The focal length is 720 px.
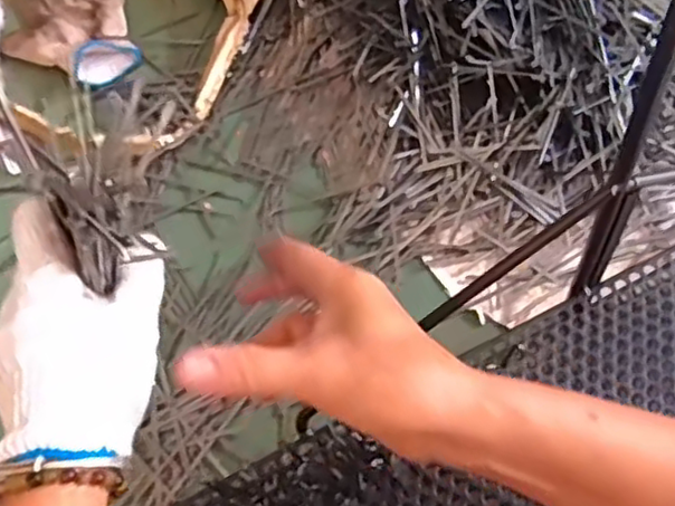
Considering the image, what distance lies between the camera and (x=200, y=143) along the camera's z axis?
0.703 metres

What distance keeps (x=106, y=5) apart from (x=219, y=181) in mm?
269

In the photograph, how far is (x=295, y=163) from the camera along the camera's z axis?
0.680 m

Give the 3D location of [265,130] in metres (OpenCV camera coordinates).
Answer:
(-0.067, -0.121, 0.708)

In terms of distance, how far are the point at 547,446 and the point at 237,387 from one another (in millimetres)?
134

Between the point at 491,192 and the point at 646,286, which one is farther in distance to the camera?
the point at 491,192

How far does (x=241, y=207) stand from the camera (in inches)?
26.62

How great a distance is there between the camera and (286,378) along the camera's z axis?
313mm

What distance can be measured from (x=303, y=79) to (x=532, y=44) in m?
0.237

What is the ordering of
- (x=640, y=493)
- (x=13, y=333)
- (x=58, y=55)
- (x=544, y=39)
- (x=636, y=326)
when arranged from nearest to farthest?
(x=640, y=493) < (x=13, y=333) < (x=636, y=326) < (x=544, y=39) < (x=58, y=55)

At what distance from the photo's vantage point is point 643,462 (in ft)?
0.985

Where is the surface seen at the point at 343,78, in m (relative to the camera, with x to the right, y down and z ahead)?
(0.008, -0.174, 0.710)

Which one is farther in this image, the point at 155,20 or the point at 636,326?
the point at 155,20

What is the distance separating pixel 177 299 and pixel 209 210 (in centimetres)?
9.0

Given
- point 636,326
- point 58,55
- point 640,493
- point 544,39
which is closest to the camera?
point 640,493

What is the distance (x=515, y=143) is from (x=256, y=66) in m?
0.286

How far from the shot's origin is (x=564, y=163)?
612 millimetres

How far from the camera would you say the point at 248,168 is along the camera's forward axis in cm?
68.4

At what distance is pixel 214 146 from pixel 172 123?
46 mm

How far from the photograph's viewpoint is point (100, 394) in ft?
1.141

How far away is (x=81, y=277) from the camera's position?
36.0cm

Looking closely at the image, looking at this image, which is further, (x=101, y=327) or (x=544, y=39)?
(x=544, y=39)

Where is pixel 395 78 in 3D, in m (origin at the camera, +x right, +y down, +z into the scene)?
(0.056, -0.167, 0.673)
